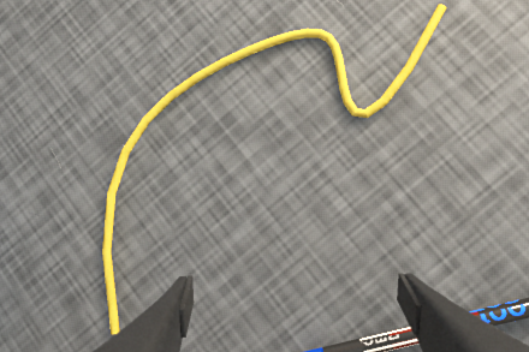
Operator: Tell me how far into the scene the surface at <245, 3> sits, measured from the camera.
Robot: roughly 10.9 inches
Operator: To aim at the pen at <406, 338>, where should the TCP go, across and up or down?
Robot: right 2.3 inches and down 2.6 inches
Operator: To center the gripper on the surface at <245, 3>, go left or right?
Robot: left
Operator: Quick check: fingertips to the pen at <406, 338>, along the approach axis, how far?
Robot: roughly 2.8 inches
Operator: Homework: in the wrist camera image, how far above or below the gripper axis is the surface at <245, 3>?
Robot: up 3.2 inches
